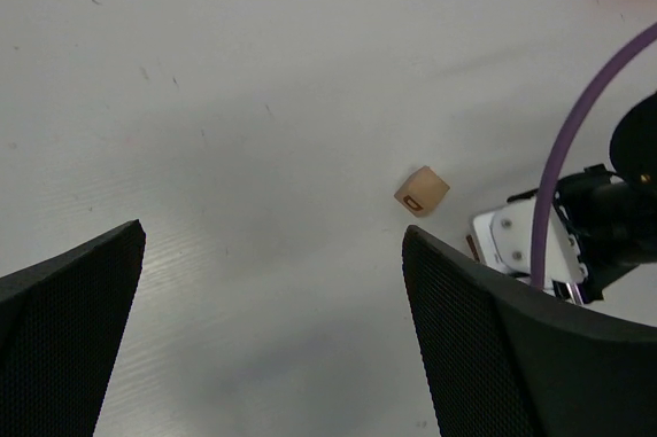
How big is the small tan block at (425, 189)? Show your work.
Real size: about 3.8 cm
Edges: (407, 207), (438, 177)
Apparent size = sqrt((438 - 407)^2 + (207 - 177)^2) = 43 px
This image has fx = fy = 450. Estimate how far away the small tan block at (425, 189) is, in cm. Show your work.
Distance from the camera = focal length * real size / apparent size = 450 * 3.8 / 43 = 39.8 cm
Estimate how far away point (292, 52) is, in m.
0.438
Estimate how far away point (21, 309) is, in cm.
8.4
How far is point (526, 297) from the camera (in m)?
0.087
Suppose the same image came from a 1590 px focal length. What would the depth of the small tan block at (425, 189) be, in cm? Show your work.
Distance from the camera = focal length * real size / apparent size = 1590 * 3.8 / 43 = 140.5 cm
